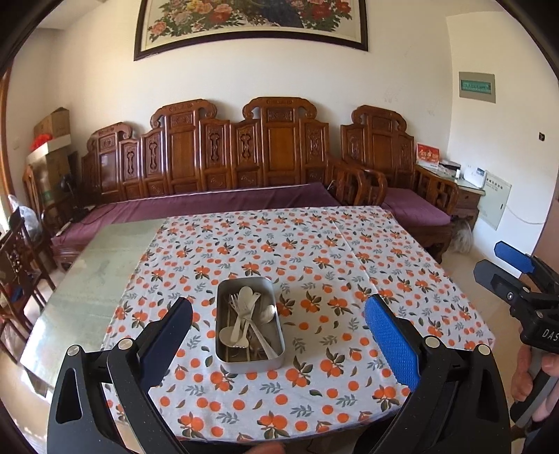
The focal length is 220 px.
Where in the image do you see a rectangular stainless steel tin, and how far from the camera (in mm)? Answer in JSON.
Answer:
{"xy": [249, 321], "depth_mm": 412}

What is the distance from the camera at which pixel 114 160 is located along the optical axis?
4.172ft

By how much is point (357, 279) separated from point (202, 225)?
23.19 inches

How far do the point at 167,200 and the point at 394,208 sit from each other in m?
1.461

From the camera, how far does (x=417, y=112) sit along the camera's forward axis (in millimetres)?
1380

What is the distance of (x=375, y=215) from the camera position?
2.877 feet

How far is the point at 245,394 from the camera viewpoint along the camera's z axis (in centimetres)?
30.1

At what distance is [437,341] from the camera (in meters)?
0.063

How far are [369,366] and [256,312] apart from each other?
27.2 centimetres

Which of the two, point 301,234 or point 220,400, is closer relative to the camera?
point 220,400

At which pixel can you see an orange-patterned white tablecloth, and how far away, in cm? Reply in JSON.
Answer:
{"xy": [349, 265], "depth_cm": 60.0}

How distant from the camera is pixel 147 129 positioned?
1.268m

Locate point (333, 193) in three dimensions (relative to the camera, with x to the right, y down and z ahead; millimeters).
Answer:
(358, -286, 1356)

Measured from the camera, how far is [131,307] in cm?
44.3

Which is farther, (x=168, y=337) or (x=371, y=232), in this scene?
(x=371, y=232)

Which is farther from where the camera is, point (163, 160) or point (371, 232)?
point (163, 160)

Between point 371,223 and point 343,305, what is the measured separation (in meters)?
0.461

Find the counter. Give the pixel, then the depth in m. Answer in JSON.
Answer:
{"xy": [101, 272], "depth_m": 0.537}

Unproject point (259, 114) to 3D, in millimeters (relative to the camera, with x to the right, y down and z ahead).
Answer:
(-140, -859, 1324)

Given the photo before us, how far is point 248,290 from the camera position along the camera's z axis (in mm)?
489
